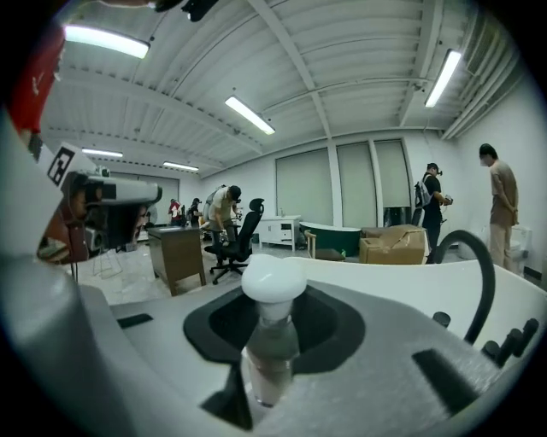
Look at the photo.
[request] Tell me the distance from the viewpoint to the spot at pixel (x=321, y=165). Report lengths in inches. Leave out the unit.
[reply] 120.1
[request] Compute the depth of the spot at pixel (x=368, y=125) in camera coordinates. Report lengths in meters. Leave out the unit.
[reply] 2.126
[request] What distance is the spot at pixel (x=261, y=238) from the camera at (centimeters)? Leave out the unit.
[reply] 326.0
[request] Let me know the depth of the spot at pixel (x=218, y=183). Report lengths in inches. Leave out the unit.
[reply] 194.3
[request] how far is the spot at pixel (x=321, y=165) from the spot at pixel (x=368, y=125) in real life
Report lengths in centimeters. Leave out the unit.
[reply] 147.4
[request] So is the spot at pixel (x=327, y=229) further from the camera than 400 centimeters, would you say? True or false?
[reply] false
